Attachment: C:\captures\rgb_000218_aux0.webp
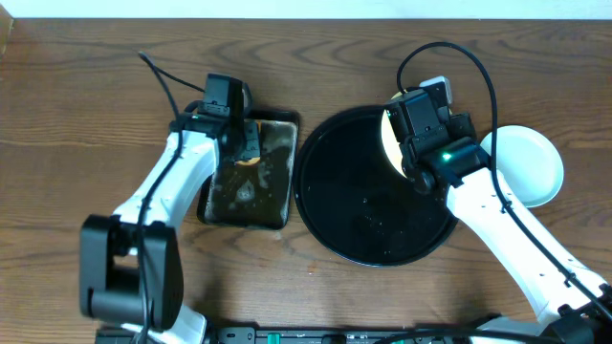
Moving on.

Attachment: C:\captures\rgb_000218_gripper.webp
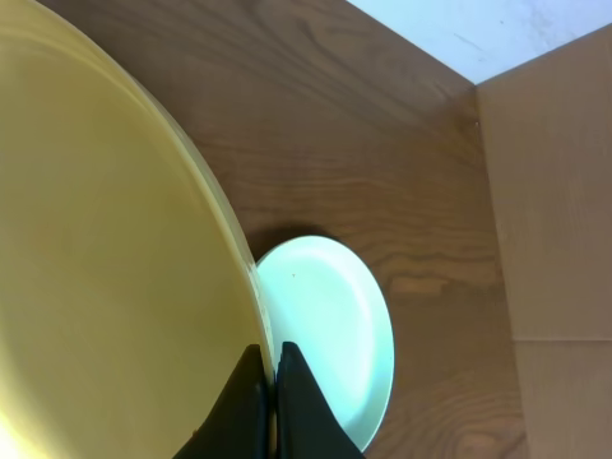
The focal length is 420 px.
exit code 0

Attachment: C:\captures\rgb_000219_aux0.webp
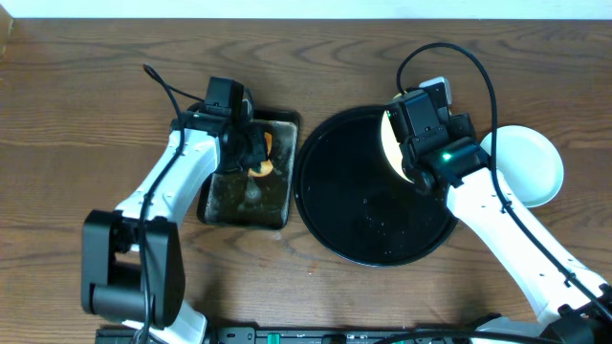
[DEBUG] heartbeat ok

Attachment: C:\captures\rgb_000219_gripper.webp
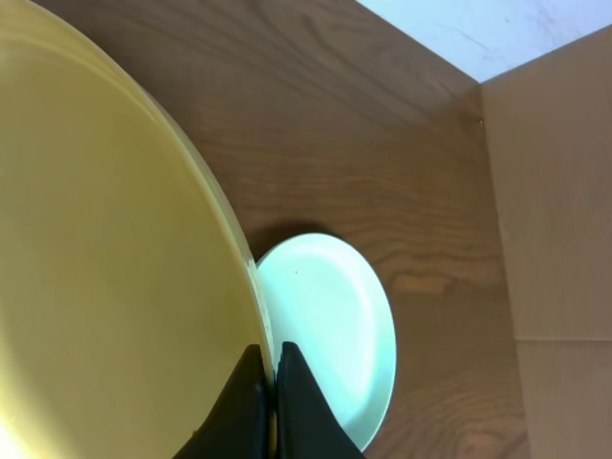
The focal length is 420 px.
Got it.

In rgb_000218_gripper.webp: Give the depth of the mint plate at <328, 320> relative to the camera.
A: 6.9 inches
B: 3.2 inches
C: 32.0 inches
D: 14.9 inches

D

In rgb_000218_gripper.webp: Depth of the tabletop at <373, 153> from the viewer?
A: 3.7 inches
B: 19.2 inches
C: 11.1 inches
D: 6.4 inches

B

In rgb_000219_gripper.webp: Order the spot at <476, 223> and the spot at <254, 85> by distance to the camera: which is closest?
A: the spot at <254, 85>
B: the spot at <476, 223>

A

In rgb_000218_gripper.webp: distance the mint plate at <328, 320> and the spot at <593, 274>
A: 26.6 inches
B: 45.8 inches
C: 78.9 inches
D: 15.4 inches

D

